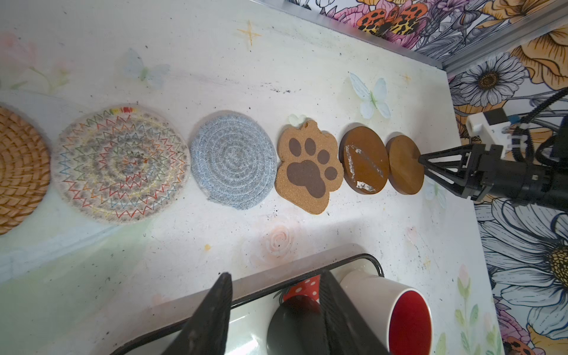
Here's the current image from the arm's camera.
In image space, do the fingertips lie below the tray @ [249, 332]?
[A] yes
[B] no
B
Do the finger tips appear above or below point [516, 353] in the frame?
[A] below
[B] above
B
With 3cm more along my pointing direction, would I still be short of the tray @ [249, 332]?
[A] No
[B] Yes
B
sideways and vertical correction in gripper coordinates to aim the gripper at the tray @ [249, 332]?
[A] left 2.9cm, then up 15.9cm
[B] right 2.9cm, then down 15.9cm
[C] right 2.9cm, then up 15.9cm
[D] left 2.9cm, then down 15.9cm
D
